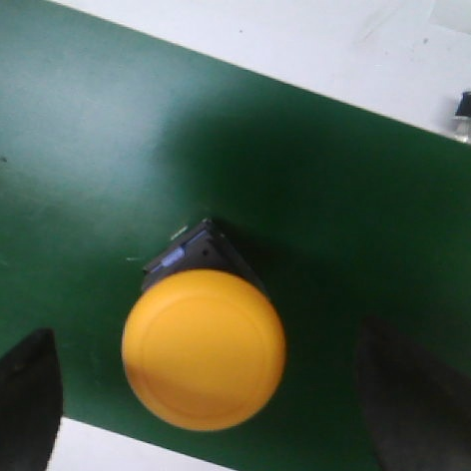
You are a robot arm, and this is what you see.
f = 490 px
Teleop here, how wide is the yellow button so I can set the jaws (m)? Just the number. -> 0.038
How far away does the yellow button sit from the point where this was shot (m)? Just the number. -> 0.112
